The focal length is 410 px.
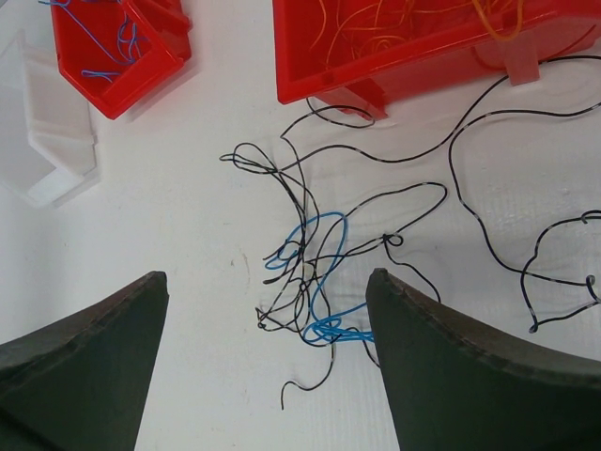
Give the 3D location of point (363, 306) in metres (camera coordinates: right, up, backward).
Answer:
(0.044, -0.058, -0.297)

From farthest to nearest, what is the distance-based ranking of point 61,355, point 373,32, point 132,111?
point 132,111, point 373,32, point 61,355

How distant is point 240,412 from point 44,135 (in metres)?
0.363

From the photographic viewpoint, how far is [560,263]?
237mm

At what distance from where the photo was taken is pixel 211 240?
37.8 centimetres

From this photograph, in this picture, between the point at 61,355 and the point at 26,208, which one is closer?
the point at 61,355

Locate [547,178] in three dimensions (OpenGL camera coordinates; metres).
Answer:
(0.139, 0.027, -0.241)

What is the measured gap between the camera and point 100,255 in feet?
1.543

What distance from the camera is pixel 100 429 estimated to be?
8.7 centimetres

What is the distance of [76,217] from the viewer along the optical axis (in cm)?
50.2

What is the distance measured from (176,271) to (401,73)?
0.917ft

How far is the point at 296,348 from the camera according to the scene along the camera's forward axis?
12.84 inches

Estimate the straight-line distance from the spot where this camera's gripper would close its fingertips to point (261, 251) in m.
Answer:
0.199

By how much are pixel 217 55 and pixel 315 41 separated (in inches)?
6.34

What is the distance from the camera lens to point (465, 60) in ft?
0.754

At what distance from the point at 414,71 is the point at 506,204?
9.6 centimetres

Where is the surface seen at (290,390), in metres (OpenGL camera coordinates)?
(-0.010, -0.133, -0.327)

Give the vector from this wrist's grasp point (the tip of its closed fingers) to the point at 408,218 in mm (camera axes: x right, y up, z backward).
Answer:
(86, 23, -133)

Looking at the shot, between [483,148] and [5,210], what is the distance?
70.6 cm

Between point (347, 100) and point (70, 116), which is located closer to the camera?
point (347, 100)

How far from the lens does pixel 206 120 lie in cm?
38.5

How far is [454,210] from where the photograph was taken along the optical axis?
0.266 m

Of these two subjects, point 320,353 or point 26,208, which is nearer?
point 320,353

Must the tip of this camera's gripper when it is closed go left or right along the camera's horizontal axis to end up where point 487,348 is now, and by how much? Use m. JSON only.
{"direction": "right", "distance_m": 0.051}

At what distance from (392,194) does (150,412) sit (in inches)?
13.28

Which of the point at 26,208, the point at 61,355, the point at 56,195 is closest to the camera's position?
the point at 61,355

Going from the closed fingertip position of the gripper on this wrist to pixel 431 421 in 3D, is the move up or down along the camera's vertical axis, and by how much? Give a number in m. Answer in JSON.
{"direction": "down", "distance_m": 0.027}
